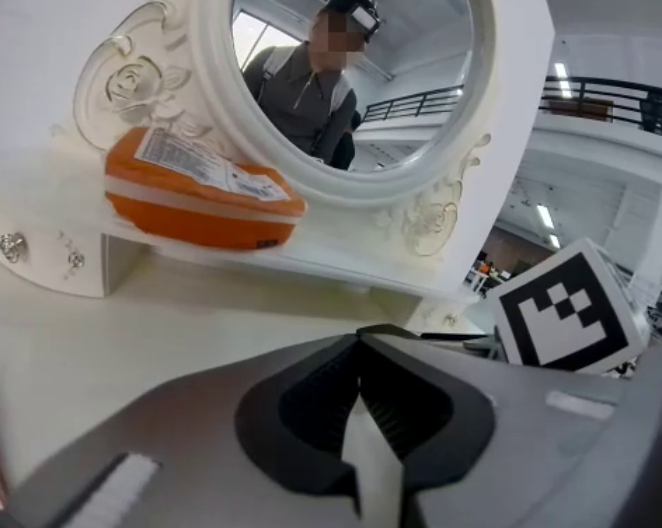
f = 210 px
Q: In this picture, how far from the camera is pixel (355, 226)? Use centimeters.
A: Roughly 33.5 centimeters from the viewpoint.
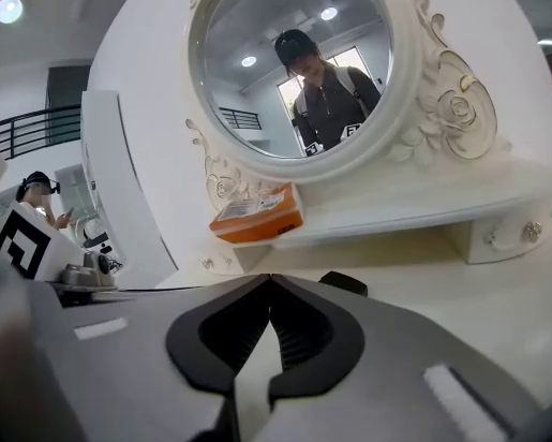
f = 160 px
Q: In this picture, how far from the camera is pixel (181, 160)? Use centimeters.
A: Roughly 47.6 centimeters from the viewpoint.
